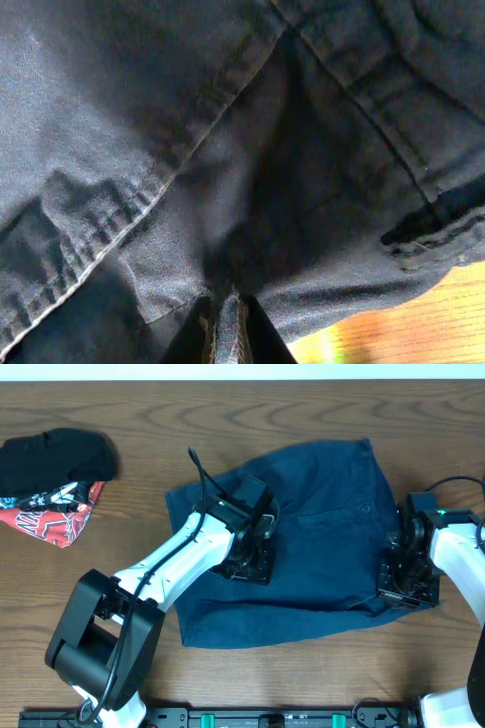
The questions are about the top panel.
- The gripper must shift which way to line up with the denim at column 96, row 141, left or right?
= left
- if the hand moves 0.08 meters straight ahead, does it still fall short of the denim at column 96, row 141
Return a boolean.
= False
